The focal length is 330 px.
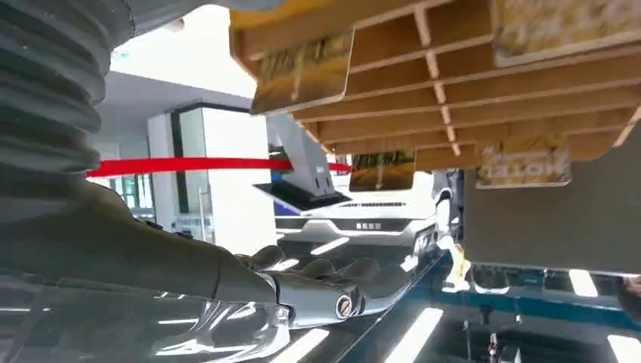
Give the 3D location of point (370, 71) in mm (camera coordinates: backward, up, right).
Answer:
(-202, 70, 31)

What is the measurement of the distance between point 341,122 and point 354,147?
0.033m

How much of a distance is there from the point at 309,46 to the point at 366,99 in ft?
0.222

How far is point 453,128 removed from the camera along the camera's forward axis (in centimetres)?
23.9

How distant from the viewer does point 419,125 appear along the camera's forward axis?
0.236 meters

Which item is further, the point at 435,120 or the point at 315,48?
the point at 435,120

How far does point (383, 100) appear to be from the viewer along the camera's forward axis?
0.716 feet

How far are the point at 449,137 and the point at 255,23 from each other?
0.514ft

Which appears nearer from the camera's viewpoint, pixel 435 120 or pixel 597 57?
pixel 597 57

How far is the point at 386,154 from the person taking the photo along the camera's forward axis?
0.276m

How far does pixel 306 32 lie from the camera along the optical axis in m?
0.166

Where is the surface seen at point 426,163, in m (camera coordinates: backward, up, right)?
(-0.283, 0.018, 0.091)

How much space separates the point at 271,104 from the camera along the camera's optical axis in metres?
0.163

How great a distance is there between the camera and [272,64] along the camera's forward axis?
17.7cm

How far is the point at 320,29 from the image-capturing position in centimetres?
16.2

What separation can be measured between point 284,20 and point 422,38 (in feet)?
0.236
